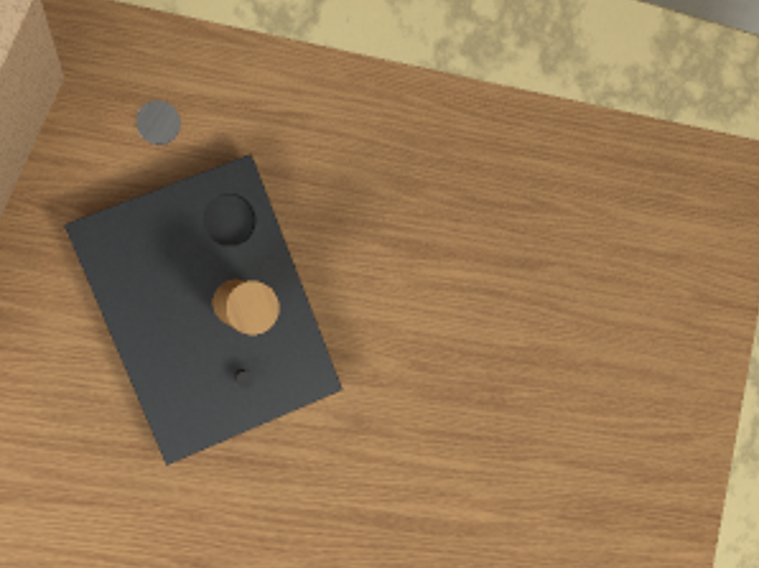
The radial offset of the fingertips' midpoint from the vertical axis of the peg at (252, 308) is 2 inches.
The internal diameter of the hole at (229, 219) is 1 inch.
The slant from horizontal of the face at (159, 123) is 0°.
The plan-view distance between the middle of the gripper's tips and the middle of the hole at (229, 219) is 4 inches.
